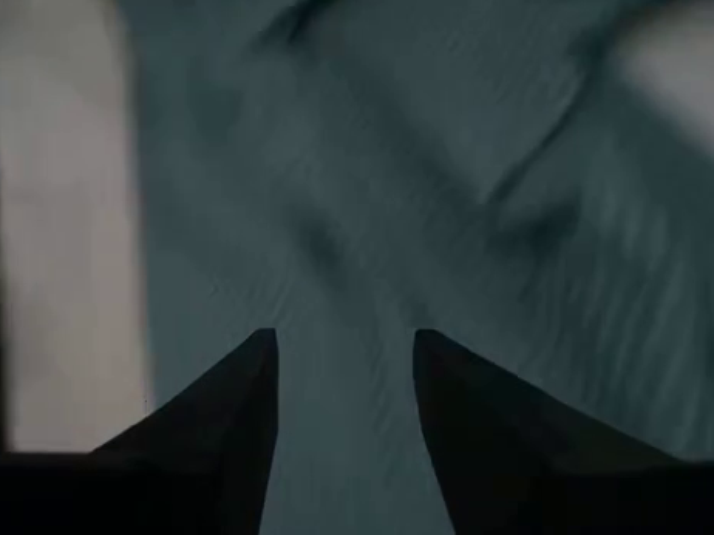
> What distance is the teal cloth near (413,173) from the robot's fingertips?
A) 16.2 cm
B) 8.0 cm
A
